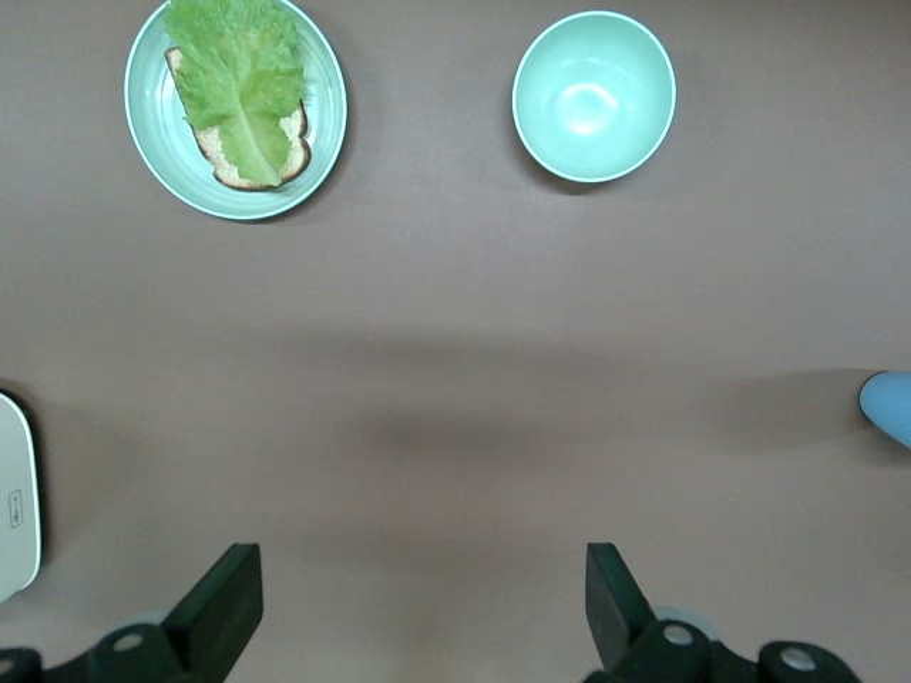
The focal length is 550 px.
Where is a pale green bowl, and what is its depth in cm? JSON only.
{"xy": [595, 86], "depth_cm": 49.3}
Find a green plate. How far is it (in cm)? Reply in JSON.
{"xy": [162, 135], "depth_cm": 50.9}
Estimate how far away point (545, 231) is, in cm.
53.3
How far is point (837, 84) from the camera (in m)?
0.503
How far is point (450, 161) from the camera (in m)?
0.522
